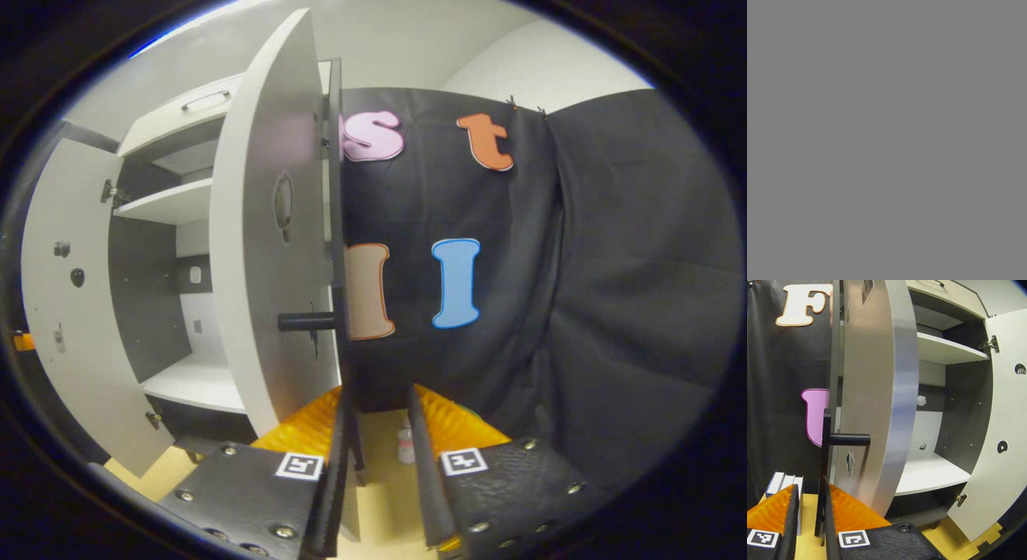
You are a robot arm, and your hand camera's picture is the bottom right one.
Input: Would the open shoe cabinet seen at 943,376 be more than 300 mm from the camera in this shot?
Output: yes
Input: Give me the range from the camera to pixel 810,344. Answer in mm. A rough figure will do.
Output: 625
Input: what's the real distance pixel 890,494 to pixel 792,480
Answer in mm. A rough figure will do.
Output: 572
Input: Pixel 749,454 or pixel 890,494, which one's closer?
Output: pixel 890,494
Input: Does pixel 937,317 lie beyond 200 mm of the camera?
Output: yes
